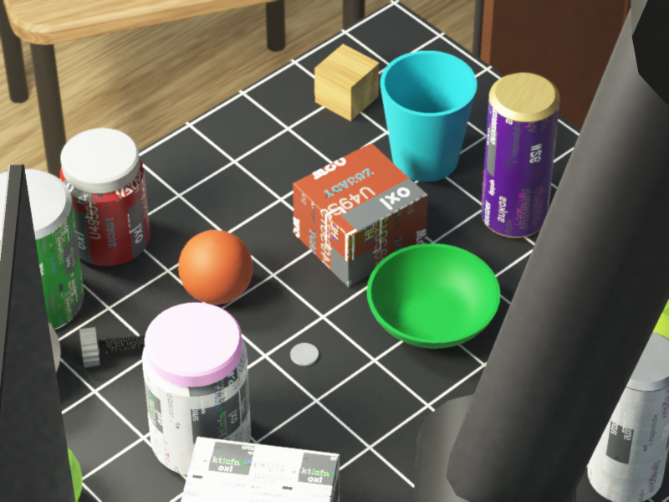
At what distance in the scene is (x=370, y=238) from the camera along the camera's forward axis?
5.306ft

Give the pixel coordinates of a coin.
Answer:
[304, 354]

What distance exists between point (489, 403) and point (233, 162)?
1.698 feet

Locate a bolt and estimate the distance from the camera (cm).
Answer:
(98, 345), 157.5 cm

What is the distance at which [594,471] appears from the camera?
149.3cm

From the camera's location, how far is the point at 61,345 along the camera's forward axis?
5.252 ft

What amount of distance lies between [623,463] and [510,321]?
267 millimetres

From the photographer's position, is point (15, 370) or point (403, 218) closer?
point (15, 370)

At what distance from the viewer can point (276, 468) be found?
1.437 m

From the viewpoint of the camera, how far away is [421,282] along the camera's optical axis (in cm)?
163.5

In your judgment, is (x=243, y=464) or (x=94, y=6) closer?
(x=243, y=464)

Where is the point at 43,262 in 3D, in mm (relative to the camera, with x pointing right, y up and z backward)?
(-212, -8, -1550)

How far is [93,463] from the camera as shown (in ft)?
5.003

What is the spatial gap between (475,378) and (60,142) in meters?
1.108

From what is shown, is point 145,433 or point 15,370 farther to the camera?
point 145,433

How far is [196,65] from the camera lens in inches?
120.88

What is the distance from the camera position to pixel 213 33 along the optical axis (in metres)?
3.119

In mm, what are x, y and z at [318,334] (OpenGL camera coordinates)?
(-12, -63, -1608)

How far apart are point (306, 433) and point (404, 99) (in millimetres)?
320
